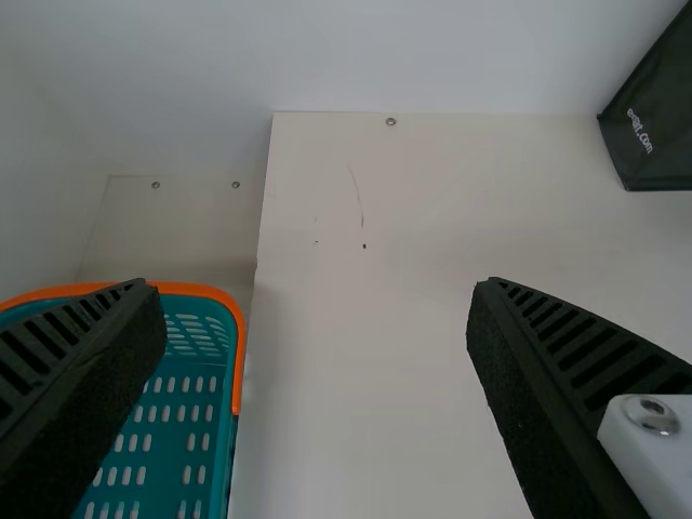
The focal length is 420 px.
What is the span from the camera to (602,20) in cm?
49.6

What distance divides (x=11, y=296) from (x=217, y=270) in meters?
0.266

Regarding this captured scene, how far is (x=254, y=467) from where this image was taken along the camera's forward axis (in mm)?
395

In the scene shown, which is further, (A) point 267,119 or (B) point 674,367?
(A) point 267,119

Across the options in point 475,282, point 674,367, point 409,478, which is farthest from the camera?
point 475,282

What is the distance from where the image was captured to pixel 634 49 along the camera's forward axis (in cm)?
52.7

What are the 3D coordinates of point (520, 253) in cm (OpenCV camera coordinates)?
(21.0, 0.1, 50.7)

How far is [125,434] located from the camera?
1.757 feet

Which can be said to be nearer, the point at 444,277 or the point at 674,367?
the point at 674,367

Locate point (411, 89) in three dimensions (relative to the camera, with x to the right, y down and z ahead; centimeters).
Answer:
(9.1, -22.9, 58.8)

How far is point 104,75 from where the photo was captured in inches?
22.54

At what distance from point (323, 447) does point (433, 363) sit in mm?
139

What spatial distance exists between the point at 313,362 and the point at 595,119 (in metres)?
0.536

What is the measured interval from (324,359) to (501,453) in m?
0.194

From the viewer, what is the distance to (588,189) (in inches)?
21.79

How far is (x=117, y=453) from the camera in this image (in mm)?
524

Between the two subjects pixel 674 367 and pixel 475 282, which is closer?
pixel 674 367

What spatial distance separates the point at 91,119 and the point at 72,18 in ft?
0.568

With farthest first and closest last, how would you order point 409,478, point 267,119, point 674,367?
1. point 267,119
2. point 409,478
3. point 674,367

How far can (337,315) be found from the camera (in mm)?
468

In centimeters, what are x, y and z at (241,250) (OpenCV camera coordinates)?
(-16.9, -0.4, 68.4)

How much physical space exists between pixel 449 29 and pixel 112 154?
57.3cm

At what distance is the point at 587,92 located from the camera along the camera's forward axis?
0.586m
